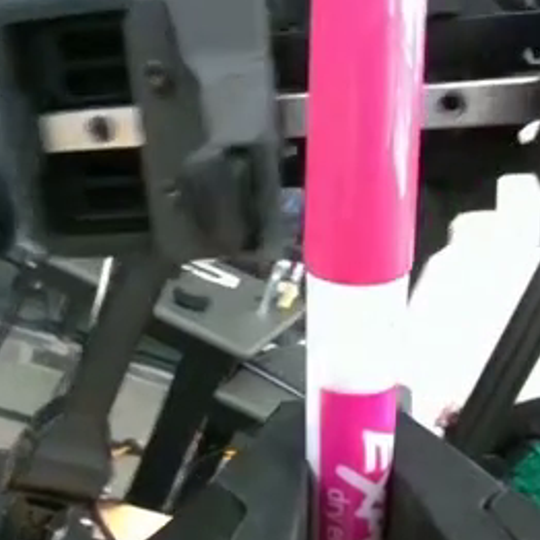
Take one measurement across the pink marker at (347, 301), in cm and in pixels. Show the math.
Real size ≈ 1.1 cm
Endpoints: (307, 300), (404, 304)
Apparent size = √((404 − 307)² + (304 − 300)²) = 97 px
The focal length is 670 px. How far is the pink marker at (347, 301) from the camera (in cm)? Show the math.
Distance from the camera = focal length × real size / apparent size = 670 × 1.1 / 97 = 7.6 cm
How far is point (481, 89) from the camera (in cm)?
17.2
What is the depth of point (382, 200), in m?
0.070
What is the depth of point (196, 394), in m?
1.125
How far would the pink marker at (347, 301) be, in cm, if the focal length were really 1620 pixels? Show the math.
Distance from the camera = focal length × real size / apparent size = 1620 × 1.1 / 97 = 18.4 cm
